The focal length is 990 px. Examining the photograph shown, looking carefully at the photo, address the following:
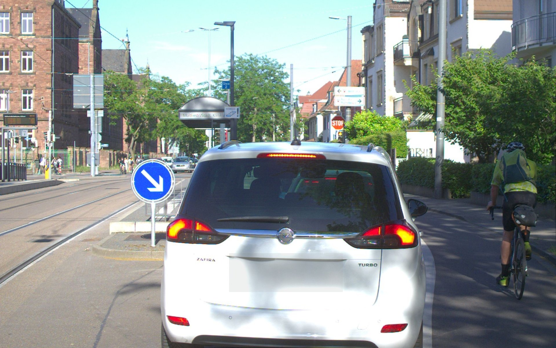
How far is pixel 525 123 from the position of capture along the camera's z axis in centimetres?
2813

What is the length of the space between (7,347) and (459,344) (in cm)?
372

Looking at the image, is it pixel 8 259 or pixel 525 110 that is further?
pixel 525 110

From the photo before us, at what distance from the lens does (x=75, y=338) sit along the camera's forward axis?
8.40 m

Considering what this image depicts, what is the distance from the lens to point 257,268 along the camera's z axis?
6.37 meters

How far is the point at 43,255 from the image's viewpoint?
15350 millimetres

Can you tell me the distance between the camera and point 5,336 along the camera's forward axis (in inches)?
334

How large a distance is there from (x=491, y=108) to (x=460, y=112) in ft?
15.3

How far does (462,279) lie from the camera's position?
1303cm

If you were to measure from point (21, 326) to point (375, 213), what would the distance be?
409cm

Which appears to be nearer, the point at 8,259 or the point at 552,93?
the point at 8,259

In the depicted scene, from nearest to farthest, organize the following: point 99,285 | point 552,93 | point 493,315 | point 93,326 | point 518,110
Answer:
point 93,326 < point 493,315 < point 99,285 < point 552,93 < point 518,110

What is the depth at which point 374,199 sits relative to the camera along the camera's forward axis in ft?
20.7

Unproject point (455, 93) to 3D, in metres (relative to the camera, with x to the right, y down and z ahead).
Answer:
(6.38, -2.72, 35.34)

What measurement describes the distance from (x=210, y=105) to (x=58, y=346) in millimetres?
23606

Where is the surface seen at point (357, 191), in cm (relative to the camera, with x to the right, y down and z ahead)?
(52, 13, 629)

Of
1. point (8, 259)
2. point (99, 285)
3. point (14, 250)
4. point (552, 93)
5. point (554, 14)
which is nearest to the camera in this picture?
point (99, 285)

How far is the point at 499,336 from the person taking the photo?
29.0 ft

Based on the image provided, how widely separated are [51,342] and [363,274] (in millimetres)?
3157

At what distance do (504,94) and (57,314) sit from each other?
22.6 metres

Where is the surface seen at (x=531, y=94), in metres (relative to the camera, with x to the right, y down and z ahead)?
(7.36, -2.18, 28.63)

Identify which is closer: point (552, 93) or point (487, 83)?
point (552, 93)

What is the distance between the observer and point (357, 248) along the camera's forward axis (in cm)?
623
